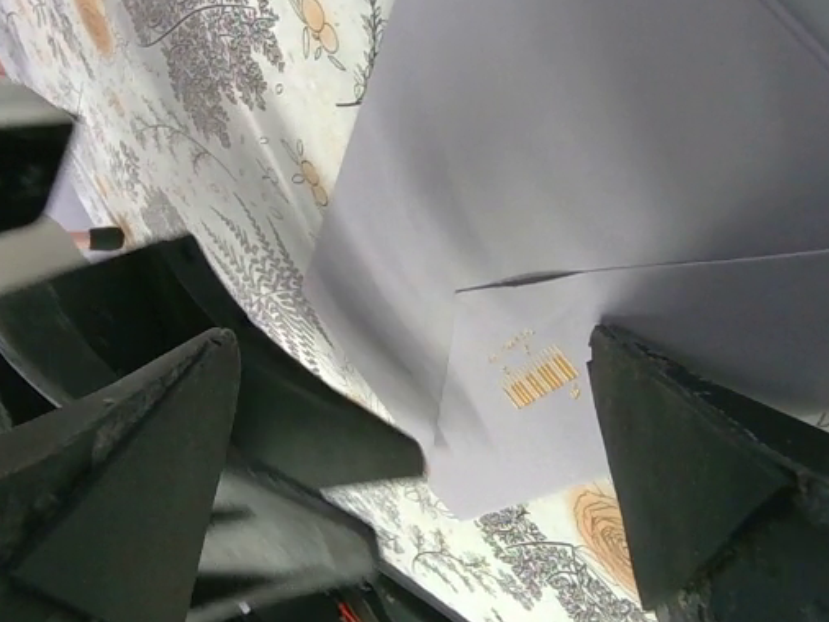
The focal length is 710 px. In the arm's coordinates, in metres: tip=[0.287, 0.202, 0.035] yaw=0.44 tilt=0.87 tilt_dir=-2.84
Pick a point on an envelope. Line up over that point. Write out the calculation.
Envelope: at (616, 121)
Going straight down, the gripper lands at: (521, 271)
Gap right in the image ≈ 0.016 m
Gap up in the image ≈ 0.049 m
Image right, in the arm's axes = (cos(yaw), sin(yaw)) = (cos(0.44), sin(0.44)) = (0.905, 0.426)
Image up, in the arm's axes = (-sin(yaw), cos(yaw)) = (-0.426, 0.905)
Move = gap right · image right + gap up · image up = 0.016 · (0.905, 0.426) + 0.049 · (-0.426, 0.905) = (-0.006, 0.051) m
Target = tip + move = (0.287, 0.202) + (-0.006, 0.051) = (0.281, 0.253) m
Distance to move = √((-0.006)² + 0.051²) = 0.051 m
Lined up before the move (within 0.02 m)? 0.051 ≥ 0.02, so no
